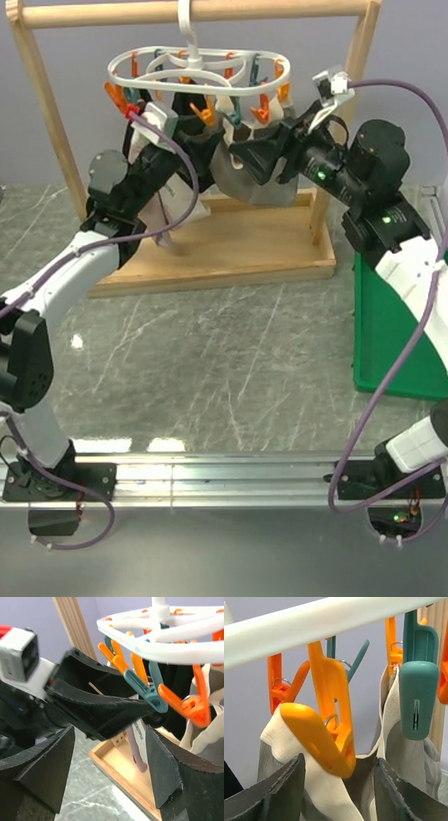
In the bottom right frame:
How long would a straight line from the teal peg at column 418, row 694 to pixel column 279, row 736 be?
About 5.1 inches.
For this image, determine the depth of the teal peg at column 418, row 694.
About 4.6 inches.
How far are pixel column 409, row 655 and pixel column 385, row 721 from each other?
About 3.8 inches.
Say which is nearer to the lens: pixel column 224, row 613 or pixel column 265, row 744.
Pixel column 224, row 613.
What depth would a depth sensor at the camera report for pixel column 395, row 656?
About 9.0 inches.
farther from camera: pixel column 385, row 721 or pixel column 409, row 655?
Pixel column 385, row 721.
Depth reading at pixel column 283, row 690?
About 8.5 inches.
